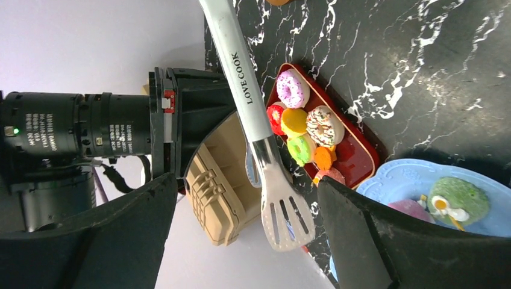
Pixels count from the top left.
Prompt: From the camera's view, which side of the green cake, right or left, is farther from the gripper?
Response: right

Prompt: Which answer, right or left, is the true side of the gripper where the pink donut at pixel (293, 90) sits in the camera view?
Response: right

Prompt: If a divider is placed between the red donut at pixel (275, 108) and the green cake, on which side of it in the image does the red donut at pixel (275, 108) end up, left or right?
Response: left

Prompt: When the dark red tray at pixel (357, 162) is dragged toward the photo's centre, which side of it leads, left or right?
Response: left

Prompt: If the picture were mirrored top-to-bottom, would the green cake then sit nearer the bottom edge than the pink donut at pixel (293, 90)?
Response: no

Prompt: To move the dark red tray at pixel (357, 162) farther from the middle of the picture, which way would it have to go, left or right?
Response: right

